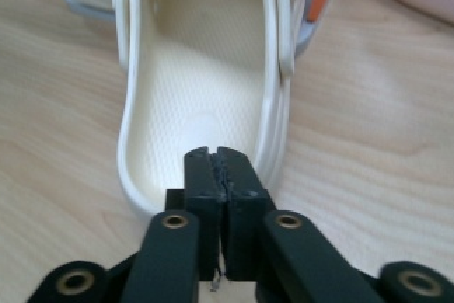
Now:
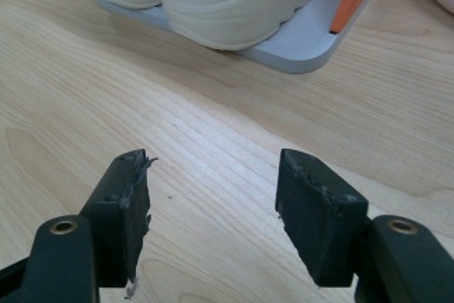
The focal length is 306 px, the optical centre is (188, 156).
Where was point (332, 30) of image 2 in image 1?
[308, 18]
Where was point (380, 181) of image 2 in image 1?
[374, 146]
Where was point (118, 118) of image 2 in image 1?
[111, 116]
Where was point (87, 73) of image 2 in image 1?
[69, 76]
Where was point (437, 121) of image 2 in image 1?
[410, 91]
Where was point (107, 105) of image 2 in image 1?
[96, 105]
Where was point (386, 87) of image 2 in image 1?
[362, 66]
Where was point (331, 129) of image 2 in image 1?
[322, 106]
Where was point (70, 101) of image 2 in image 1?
[55, 105]
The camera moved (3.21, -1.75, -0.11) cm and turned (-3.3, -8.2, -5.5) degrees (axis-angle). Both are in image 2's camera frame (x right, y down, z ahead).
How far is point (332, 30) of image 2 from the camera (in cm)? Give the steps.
In image 1: (308, 18)
Lens distortion: small
Without the rotation = (308, 18) rotated by (3.3, 8.2, 5.5) degrees = (382, 1)
Shift in x = 382 - 332 = 50 px
Pixels from centre = 382 - 188 = 194 px
Depth = (focal length · move right - pixels from centre · move ahead) / shift = (306 · 3.21 - 194 · (-0.11)) / 50 = (982.26 - (-21.34)) / 50 = 1003.6 / 50 = 20.1 cm
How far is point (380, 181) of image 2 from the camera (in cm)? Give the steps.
In image 1: (374, 146)
Lens distortion: small
Without the rotation = (374, 146) rotated by (3.3, 8.2, 5.5) degrees = (442, 148)
Shift in x = 442 - 380 = 62 px
Pixels from centre = 442 - 188 = 254 px
Depth = (focal length · move right - pixels from centre · move ahead) / shift = (306 · 3.21 - 254 · (-0.11)) / 62 = (982.26 - (-27.94)) / 62 = 1010.2 / 62 = 16.3 cm
